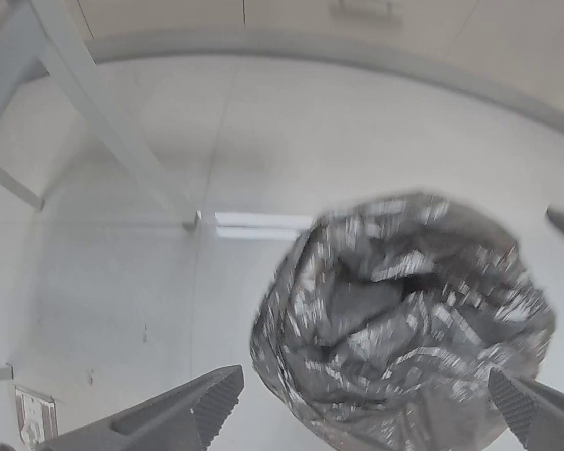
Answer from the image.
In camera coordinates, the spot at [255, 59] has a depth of 61.9 centimeters.
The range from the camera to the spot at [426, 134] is 53.8 centimeters.
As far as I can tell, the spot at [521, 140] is 55.0 centimeters from the camera.
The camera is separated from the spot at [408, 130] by 54.1 centimeters.
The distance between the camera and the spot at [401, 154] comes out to 51.6 centimeters.
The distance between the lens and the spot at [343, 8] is 43.7 centimeters.
